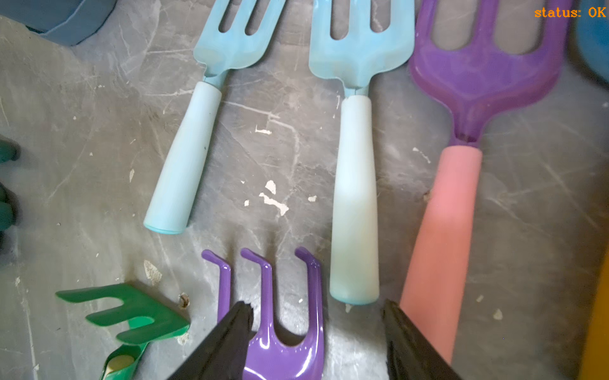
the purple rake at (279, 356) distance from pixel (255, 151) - 0.12 meters
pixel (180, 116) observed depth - 0.18 meters
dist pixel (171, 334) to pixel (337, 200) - 0.14 meters
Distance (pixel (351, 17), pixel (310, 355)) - 0.20 meters
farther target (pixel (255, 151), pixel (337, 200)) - pixel (255, 151)
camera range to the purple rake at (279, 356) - 0.13 meters
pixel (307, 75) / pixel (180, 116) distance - 0.11 meters
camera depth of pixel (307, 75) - 0.15 meters
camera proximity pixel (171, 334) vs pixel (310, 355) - pixel (310, 355)
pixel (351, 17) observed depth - 0.14 meters
